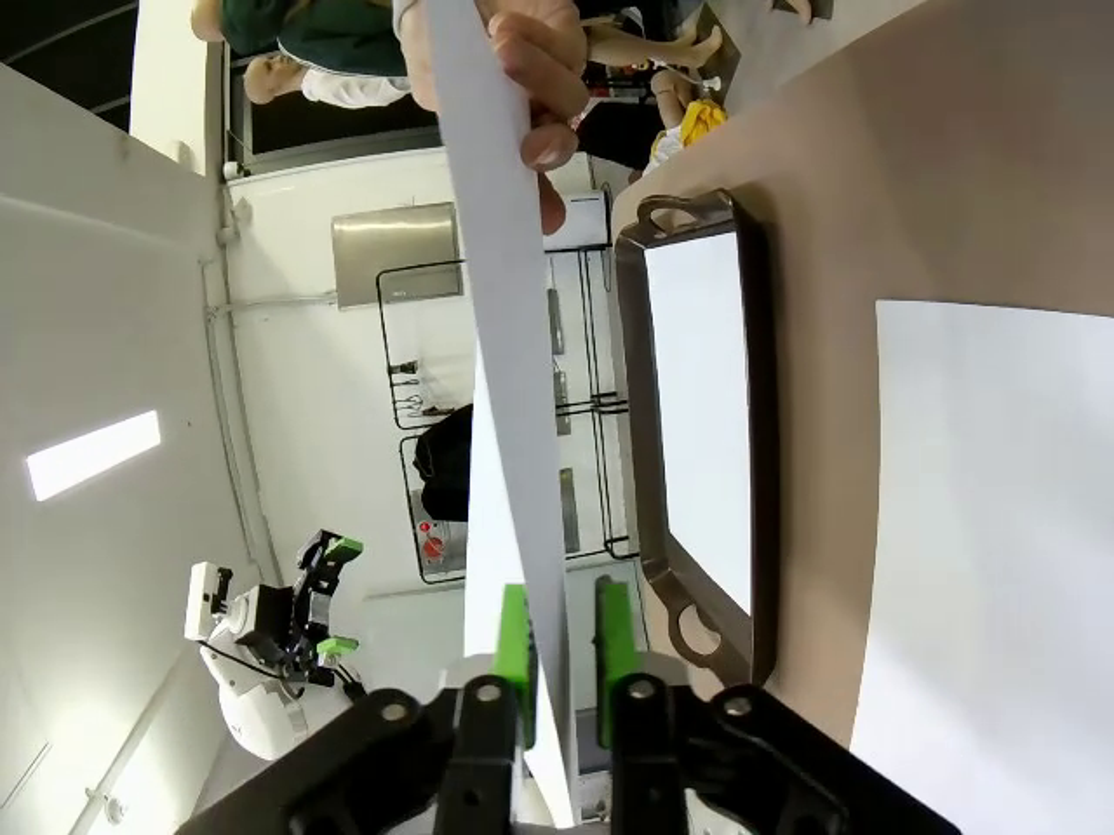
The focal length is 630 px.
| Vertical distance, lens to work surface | 20.5 centimeters |
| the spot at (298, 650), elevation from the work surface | 39.7 centimeters |
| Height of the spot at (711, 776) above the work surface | 17.5 centimeters |
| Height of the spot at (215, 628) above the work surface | 48.7 centimeters |
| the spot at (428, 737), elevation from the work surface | 21.9 centimeters |
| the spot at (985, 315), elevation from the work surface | 0.0 centimeters |
